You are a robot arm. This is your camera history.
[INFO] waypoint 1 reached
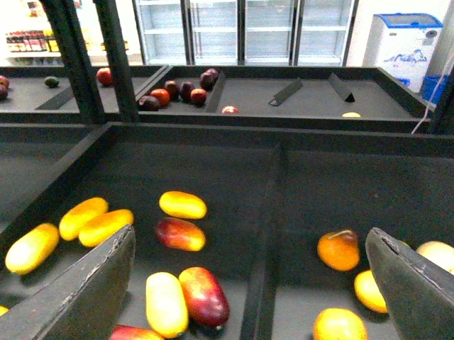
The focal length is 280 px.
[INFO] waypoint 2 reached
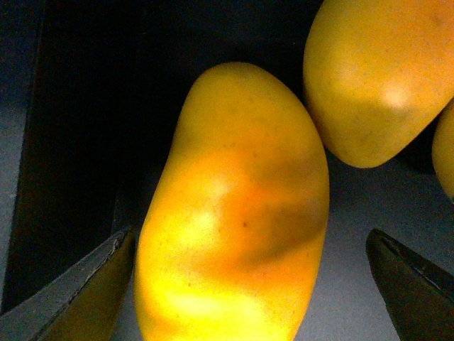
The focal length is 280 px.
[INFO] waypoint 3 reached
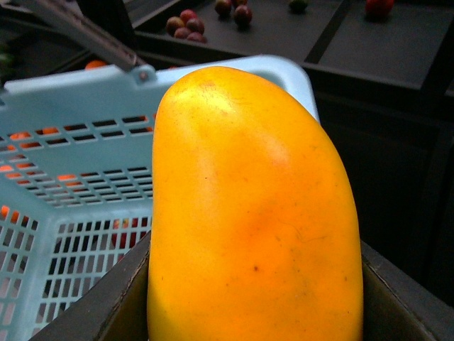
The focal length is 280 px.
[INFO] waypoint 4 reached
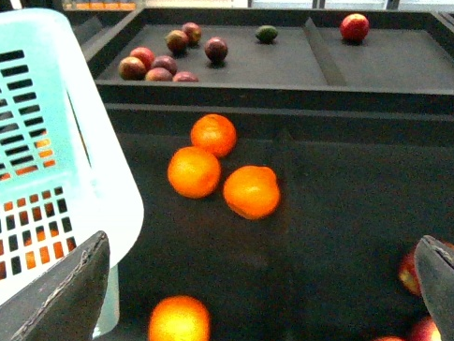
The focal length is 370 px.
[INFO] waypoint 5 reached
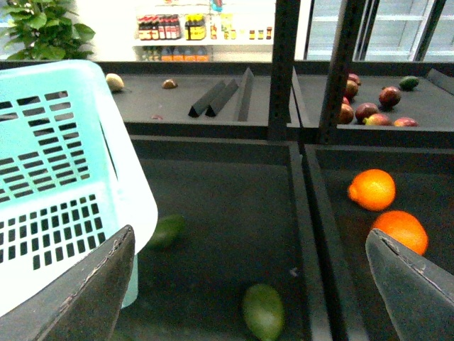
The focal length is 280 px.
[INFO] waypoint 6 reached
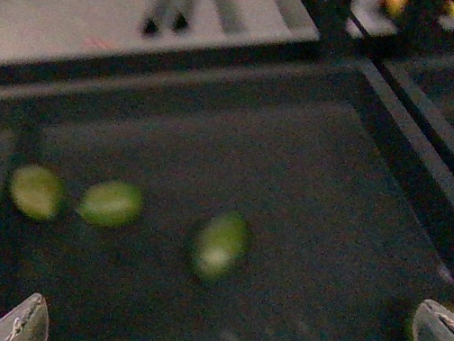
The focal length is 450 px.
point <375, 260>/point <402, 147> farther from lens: Point <402, 147>.
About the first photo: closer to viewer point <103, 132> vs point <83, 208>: Point <83, 208>.
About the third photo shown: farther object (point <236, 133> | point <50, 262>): Point <50, 262>.
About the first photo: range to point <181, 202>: 67 cm.
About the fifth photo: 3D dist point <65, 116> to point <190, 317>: 35 cm.
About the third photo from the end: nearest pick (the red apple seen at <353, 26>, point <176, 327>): Point <176, 327>.
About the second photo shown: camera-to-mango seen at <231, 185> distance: 8 cm.
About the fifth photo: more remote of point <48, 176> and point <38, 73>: Point <48, 176>.
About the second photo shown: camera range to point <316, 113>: 10 cm.
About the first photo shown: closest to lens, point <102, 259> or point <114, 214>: Point <102, 259>.
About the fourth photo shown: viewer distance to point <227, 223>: 65 cm.
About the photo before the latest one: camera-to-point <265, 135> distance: 83 cm.
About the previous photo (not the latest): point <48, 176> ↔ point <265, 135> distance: 58 cm.
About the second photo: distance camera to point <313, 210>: 8 cm.
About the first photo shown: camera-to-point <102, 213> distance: 67 cm.
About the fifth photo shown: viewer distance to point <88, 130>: 38 cm.
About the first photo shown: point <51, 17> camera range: 80 cm.
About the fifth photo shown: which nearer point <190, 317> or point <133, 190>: Point <133, 190>.
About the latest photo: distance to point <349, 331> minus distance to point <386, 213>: -14 cm.
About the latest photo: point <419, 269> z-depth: 56 cm.
